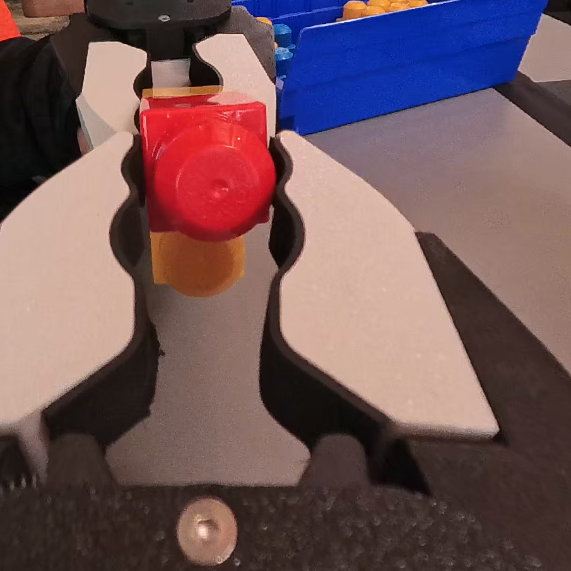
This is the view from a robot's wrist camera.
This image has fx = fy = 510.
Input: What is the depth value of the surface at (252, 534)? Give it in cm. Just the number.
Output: 5.6
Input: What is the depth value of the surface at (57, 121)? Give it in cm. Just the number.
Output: 29.7
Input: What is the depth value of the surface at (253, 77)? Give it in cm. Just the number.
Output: 19.8
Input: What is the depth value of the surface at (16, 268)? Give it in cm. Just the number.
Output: 8.1
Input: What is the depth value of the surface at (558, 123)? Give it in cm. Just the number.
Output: 47.4
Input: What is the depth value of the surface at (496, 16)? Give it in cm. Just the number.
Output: 45.6
